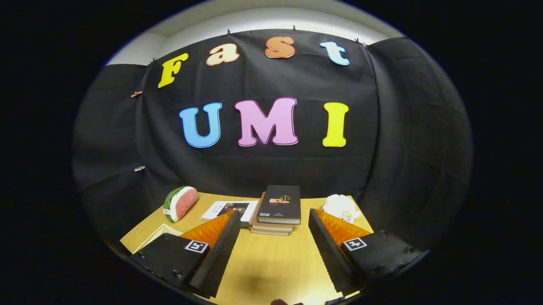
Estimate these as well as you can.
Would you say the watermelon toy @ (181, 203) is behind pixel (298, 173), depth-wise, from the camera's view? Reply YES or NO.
NO
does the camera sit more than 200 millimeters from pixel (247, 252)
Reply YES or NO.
YES
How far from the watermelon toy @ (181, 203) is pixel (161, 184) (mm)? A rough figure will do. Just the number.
572
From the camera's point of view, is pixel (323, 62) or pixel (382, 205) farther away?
pixel (382, 205)
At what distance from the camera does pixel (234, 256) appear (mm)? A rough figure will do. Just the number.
369
